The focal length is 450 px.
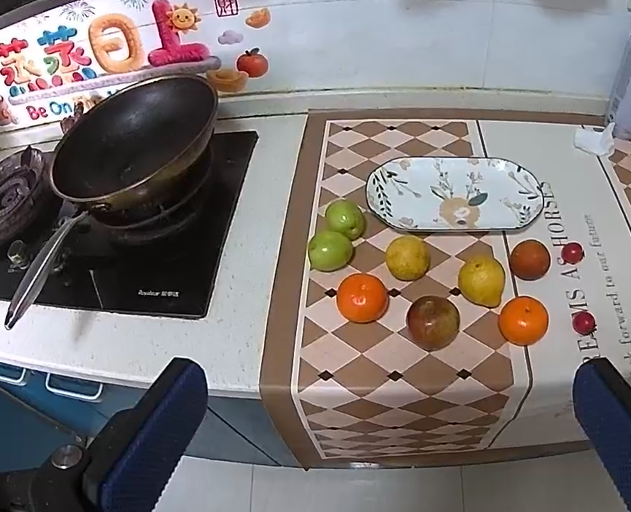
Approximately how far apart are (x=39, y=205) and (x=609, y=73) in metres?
1.184

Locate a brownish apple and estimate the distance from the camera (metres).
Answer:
(432,320), 0.496 metres

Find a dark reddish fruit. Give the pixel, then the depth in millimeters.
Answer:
[529, 258], 541 millimeters

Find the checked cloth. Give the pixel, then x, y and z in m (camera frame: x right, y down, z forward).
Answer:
[400, 399], at (0.098, 0.174, 0.513)

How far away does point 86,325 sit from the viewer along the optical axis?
619 mm

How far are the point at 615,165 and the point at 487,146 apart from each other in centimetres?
25.1

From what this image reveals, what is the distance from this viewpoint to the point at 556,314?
526 mm

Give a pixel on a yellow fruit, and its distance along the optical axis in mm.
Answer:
[407, 257], 565 mm

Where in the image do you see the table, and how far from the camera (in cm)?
(239, 348), 56.7 cm

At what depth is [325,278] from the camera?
2.020 ft

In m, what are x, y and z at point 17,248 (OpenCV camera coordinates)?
(-0.544, -0.004, 0.678)

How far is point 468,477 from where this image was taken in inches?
42.71

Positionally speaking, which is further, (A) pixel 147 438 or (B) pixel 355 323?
(B) pixel 355 323

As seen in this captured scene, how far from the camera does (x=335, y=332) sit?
56.4 cm

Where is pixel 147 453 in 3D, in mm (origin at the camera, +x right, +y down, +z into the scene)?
(-39, 44, 89)

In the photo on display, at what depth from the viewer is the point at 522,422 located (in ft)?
1.874

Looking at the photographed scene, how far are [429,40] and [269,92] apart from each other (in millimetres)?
327

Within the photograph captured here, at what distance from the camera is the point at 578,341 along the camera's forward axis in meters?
0.496

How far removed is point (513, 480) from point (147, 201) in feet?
3.752

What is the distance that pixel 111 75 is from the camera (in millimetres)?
826

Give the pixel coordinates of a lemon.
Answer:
(481, 280)

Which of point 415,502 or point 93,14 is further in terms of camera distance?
point 415,502

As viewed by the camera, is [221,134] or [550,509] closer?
[221,134]
